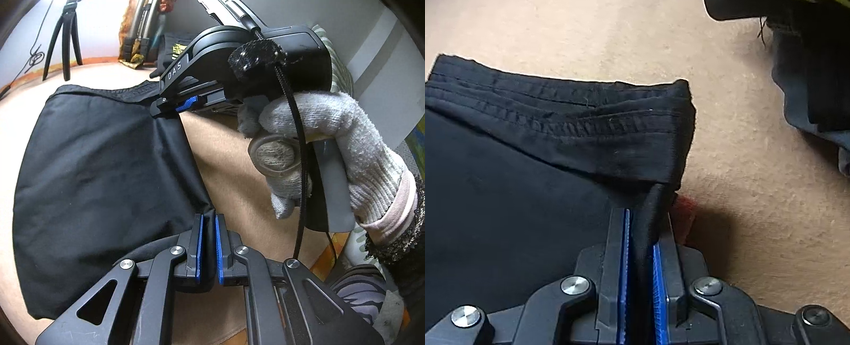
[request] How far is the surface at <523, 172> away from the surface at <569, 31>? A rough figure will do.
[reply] about 109 mm
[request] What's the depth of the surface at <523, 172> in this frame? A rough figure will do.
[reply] about 151 mm
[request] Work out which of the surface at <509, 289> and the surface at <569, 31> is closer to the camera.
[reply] the surface at <509, 289>
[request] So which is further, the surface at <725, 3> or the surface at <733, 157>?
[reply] the surface at <733, 157>
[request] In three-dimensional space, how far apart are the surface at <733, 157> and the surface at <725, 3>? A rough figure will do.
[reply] about 70 mm
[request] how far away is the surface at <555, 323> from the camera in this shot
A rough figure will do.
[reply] about 68 mm
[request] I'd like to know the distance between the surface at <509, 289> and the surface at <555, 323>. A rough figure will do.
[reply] about 89 mm
